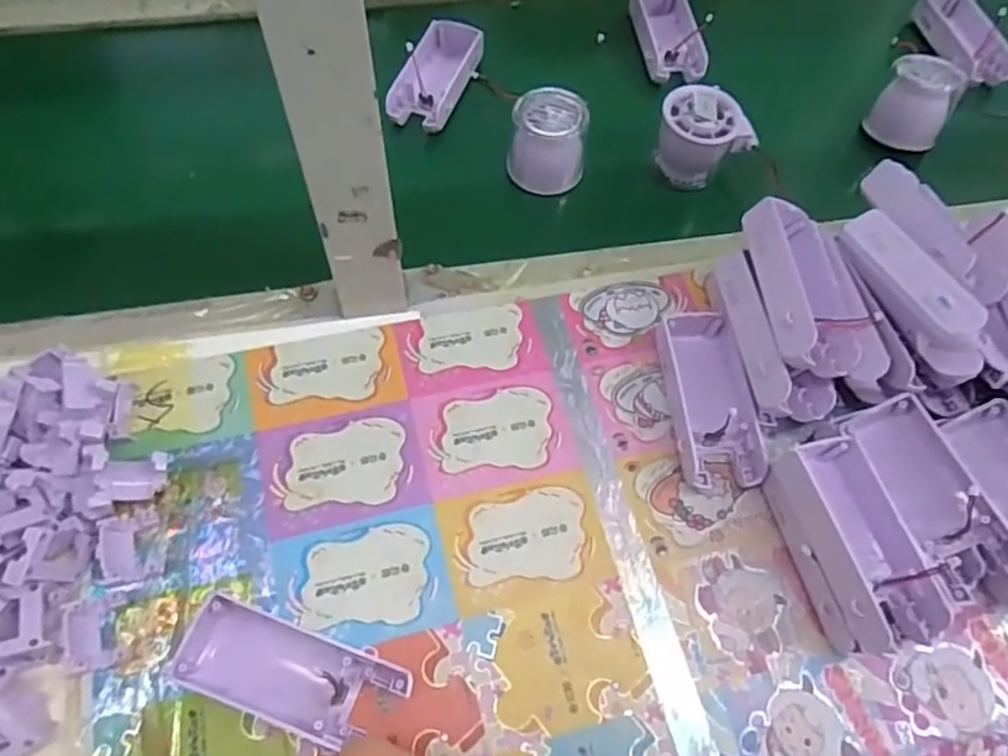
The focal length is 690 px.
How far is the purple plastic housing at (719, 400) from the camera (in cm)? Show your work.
Edge pixels: (704, 312), (739, 486)
Real size ~ 11.0 cm
Apparent size = sqrt((739 - 704)**2 + (486 - 312)**2) = 177 px
Distance = focal length * real size / apparent size = 690 * 11.0 / 177 = 42.9 cm
